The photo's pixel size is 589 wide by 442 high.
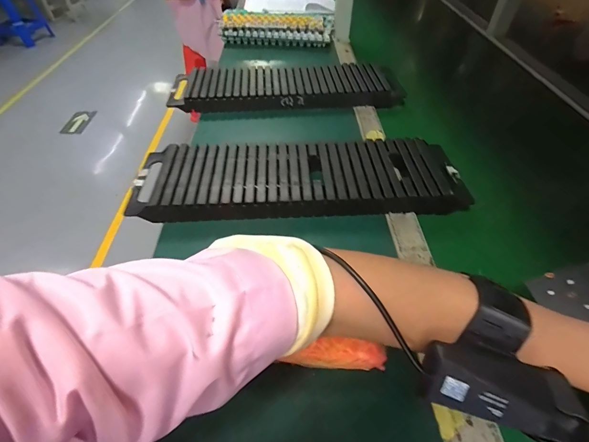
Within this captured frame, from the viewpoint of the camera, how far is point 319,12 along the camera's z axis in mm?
961

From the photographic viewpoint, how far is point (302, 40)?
31.70 inches

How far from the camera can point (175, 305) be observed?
5.60 inches

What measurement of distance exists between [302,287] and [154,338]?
76mm

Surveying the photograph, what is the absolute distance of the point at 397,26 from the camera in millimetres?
2014

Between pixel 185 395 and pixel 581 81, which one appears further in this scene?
pixel 581 81

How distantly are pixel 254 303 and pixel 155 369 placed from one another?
0.050 metres

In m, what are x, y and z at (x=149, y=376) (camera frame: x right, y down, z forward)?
(-0.061, 0.066, 0.135)

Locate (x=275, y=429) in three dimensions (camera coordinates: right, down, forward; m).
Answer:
(-0.016, 0.176, 0.268)

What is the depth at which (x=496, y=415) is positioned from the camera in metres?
0.166

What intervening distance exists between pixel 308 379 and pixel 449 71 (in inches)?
78.13

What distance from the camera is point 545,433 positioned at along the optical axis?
0.161 meters

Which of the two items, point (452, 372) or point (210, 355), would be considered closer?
point (210, 355)

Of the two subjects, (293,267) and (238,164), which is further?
(238,164)

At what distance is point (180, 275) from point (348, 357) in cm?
19.8

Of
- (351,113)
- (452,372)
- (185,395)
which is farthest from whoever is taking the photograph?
(351,113)

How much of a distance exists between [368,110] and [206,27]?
126.5 centimetres

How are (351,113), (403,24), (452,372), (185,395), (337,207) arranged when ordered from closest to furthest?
(185,395)
(452,372)
(337,207)
(351,113)
(403,24)

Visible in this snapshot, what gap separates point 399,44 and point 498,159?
1.492 meters

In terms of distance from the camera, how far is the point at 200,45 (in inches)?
63.36

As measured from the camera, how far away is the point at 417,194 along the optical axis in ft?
1.370

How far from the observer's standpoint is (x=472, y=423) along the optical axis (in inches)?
10.66

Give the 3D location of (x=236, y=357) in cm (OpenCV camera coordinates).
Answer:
(-2.8, 6.6, 15.4)
